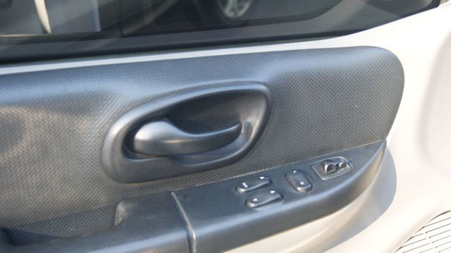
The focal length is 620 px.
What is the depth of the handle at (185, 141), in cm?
68.0
